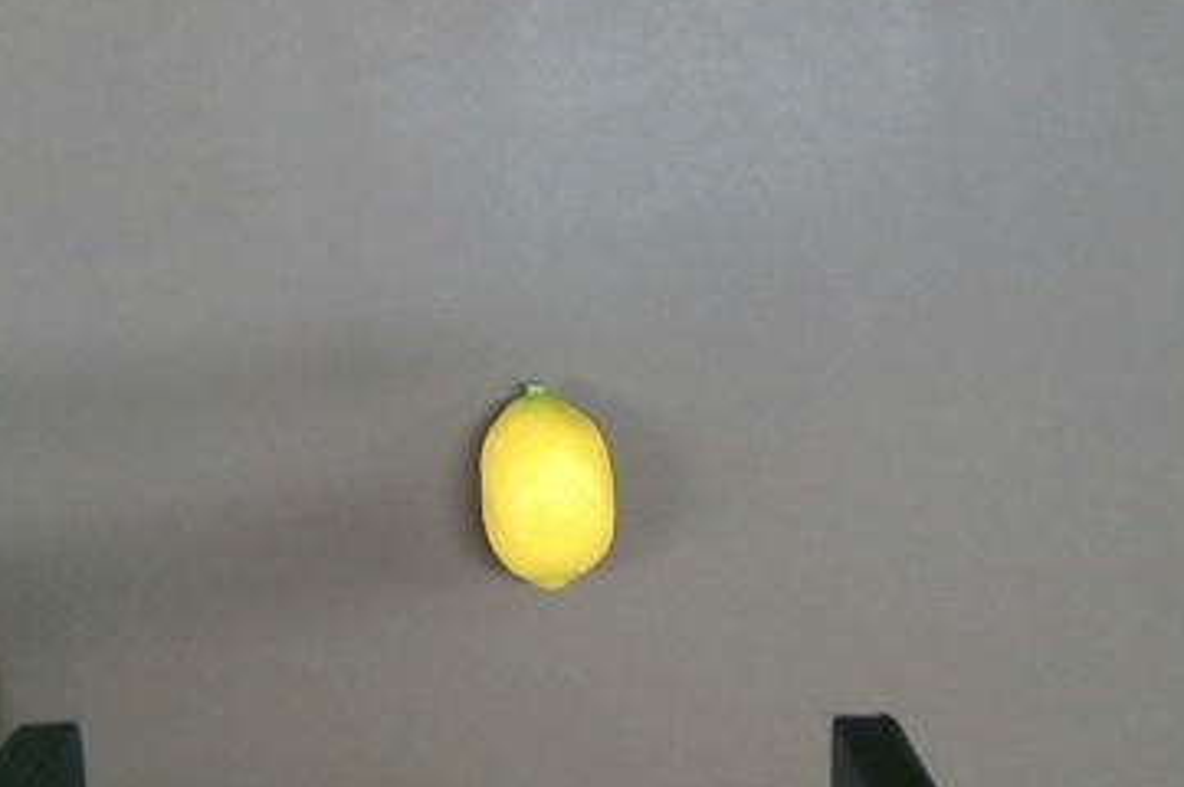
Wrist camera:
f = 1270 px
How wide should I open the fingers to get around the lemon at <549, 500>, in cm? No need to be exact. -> 6
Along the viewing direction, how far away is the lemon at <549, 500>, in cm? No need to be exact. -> 55
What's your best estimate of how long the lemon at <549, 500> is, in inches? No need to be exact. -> 4
